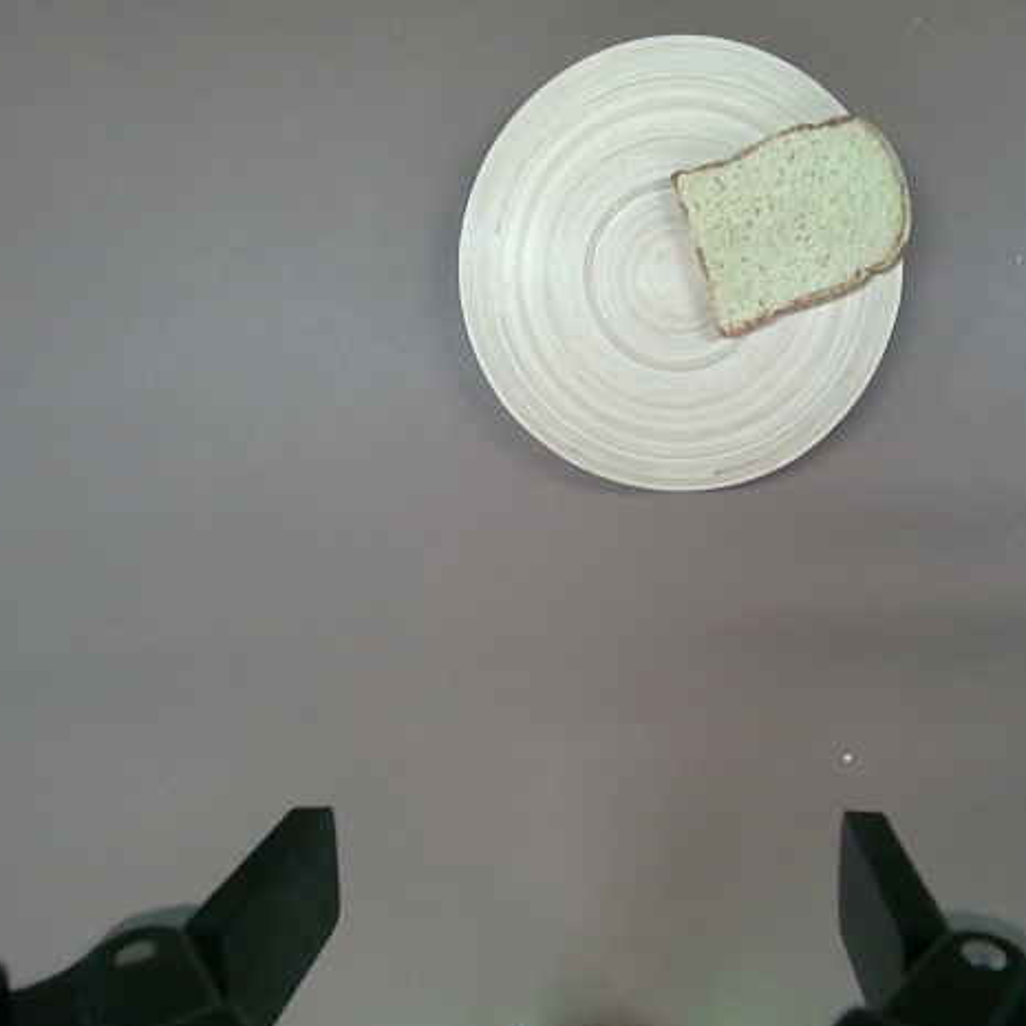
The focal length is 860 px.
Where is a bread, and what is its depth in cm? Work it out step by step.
Location: (799, 219)
Edges: (699, 257), (902, 176)
Span in pixels = √((902 − 699)² + (257 − 176)²) = 219 px
Real span ≈ 14.0 cm
Depth = focal length × real span / span in pixels = 860 × 14.0 / 219 = 55.0 cm
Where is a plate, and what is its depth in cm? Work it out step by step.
Location: (588, 314)
Edges: (596, 53), (749, 479)
Span in pixels = √((749 − 596)² + (479 − 53)²) = 453 px
Real span ≈ 30.5 cm
Depth = focal length × real span / span in pixels = 860 × 30.5 / 453 = 57.9 cm
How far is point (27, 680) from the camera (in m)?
0.67
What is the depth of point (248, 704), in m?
0.67
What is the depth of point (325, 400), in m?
0.64
